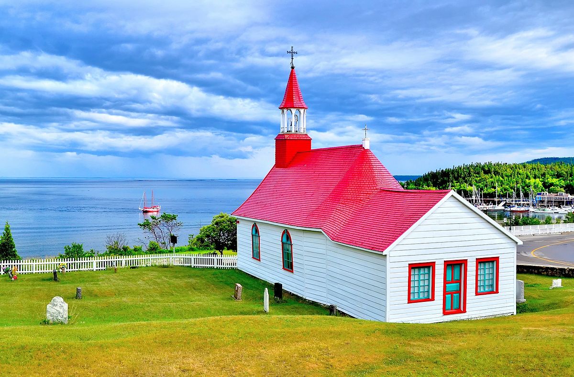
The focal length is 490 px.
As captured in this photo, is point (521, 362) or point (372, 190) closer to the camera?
point (521, 362)

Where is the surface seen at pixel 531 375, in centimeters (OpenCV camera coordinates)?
(567, 433, 1132)

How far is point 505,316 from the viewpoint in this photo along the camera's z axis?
20.2 meters

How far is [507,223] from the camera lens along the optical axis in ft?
226

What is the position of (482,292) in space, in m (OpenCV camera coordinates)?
(8.00, 4.23, 19.94)

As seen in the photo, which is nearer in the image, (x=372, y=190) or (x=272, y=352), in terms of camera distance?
(x=272, y=352)

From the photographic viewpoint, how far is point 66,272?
31.3 metres

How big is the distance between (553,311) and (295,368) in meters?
11.6

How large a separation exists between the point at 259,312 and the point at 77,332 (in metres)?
7.76

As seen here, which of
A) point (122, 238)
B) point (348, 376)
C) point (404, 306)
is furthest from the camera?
point (122, 238)

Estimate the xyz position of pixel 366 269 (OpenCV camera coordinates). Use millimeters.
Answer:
(3142, 3180, 19250)

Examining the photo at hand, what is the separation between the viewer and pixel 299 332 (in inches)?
584

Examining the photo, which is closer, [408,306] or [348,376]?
[348,376]

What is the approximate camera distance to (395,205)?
20.8 meters

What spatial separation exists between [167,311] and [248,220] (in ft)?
34.8

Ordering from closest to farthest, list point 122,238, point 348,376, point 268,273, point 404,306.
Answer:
point 348,376
point 404,306
point 268,273
point 122,238

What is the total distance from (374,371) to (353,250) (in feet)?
27.6

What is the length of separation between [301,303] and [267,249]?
214 inches

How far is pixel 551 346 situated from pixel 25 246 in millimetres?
70997

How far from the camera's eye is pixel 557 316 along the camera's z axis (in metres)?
16.6

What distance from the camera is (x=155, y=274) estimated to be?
30.8m

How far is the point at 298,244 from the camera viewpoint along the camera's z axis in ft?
80.1

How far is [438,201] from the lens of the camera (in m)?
18.8
